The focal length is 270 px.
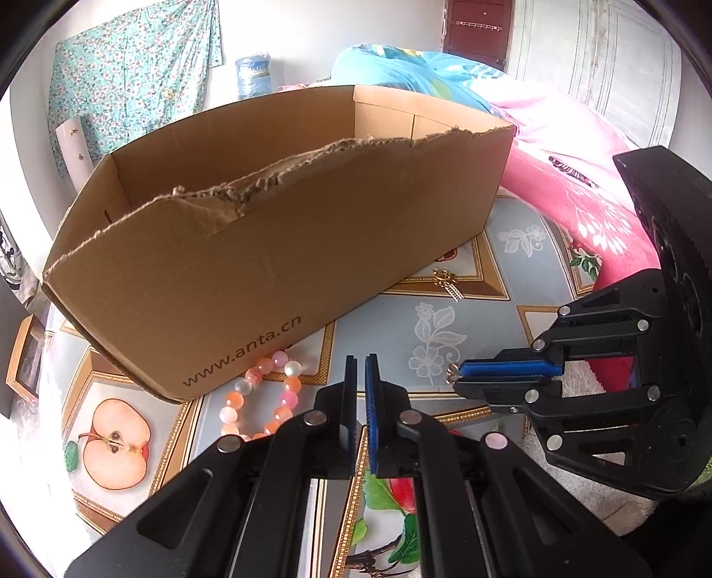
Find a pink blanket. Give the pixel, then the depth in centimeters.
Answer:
(578, 190), 30.0 centimeters

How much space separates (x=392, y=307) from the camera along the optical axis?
0.607 feet

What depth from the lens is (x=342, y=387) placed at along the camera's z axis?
96 mm

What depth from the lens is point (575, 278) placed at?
19.9 centimetres

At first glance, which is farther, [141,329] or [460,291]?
[460,291]

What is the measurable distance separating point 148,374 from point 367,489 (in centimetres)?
11.9

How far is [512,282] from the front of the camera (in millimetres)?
207

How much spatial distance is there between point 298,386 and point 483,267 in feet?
0.577

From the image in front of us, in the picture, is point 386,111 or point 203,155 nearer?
point 203,155

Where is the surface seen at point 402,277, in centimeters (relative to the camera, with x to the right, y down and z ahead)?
(3.3, -1.6, 19.6)

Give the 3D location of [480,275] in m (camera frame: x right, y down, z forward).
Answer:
(0.103, -0.020, 0.210)

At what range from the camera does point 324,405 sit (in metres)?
0.087

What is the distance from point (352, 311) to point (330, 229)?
0.245 ft

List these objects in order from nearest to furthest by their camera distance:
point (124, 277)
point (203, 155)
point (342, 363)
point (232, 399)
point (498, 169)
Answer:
1. point (124, 277)
2. point (232, 399)
3. point (342, 363)
4. point (498, 169)
5. point (203, 155)

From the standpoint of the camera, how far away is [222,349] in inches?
4.83

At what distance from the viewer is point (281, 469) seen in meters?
0.058

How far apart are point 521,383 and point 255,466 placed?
0.117m

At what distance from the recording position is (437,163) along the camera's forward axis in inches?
5.19

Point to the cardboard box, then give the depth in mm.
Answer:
(311, 231), 111 mm
